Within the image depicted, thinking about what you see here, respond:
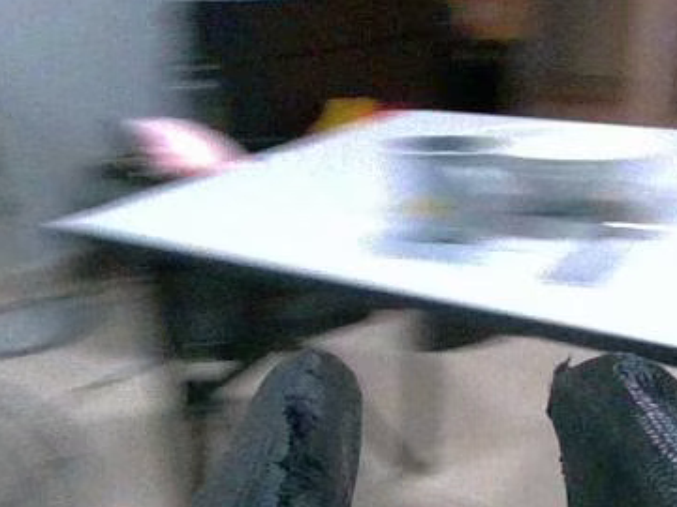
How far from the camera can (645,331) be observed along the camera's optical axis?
1.509 feet

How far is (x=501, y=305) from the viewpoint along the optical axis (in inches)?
20.67

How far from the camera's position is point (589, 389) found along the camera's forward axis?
0.285 feet

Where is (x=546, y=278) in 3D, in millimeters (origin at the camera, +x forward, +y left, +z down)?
(561, -155, 19)

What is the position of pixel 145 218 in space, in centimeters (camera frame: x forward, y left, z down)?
(82.7, 20.1, -3.5)

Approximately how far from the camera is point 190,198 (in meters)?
0.852

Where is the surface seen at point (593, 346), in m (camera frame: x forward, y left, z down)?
(0.483, -0.166, 0.061)

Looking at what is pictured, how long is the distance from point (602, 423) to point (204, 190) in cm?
81.1

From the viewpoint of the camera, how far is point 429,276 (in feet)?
1.904

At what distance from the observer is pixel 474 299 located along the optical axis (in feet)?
1.765

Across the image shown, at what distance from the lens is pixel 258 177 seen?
34.55 inches

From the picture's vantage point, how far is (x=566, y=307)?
51.2 centimetres

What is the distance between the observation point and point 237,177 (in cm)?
88.4

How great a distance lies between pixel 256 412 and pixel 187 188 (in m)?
0.819
